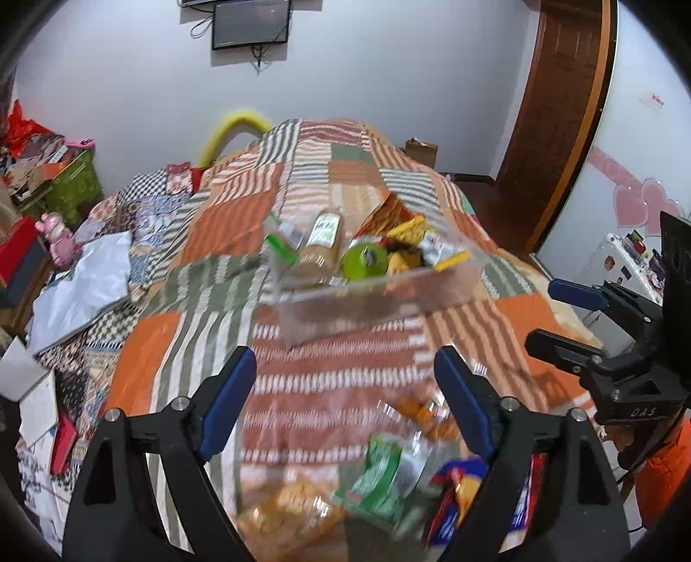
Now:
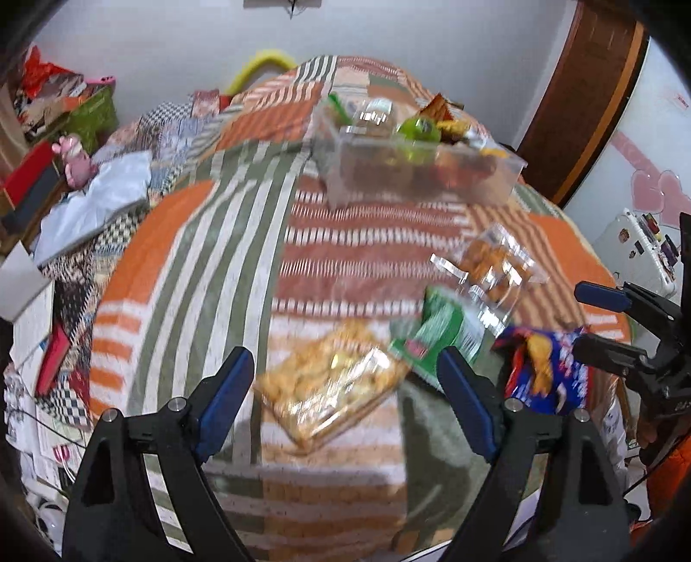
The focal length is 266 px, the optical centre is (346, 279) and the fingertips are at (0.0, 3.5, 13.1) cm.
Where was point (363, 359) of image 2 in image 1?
[308, 509]
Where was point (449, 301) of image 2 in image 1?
[387, 451]
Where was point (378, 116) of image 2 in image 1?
[317, 256]
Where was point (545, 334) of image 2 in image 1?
[477, 474]
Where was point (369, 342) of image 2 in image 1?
[313, 496]
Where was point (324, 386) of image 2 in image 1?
[281, 526]
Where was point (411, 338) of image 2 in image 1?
[349, 489]
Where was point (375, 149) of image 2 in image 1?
[318, 298]
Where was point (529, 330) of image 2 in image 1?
[460, 474]
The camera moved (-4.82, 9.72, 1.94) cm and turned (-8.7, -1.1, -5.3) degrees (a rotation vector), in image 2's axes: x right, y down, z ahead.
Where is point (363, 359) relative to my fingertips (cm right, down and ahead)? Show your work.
Same point in image 1: (308, 509)
Lens distortion: too large to triangulate
Depth ≈ 14.2 cm
Right of the camera = (x − centre x) × depth / focal length = (363 − 346) × 14.2 / 266 = 0.9 cm
Down from the camera = (y − centre y) × depth / focal length = (359 − 279) × 14.2 / 266 = 4.3 cm
From the fingertips = (right, down, depth) − fingertips = (0.9, 4.3, 14.2) − (0.0, 3.5, 13.1) = (0.9, 0.8, 1.1) cm
Between the fingers? maybe
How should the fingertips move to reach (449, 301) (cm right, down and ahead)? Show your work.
Same point in image 1: (387, 451)
Lens distortion: too large to triangulate
Depth ≈ 17.7 cm
Right of the camera ≈ 7.3 cm
Down from the camera ≈ 1.6 cm
From the fingertips = (right, down, depth) − fingertips = (7.3, 1.6, 17.7) − (0.0, 3.5, 13.1) = (7.3, -1.9, 4.6) cm
Between the fingers? no
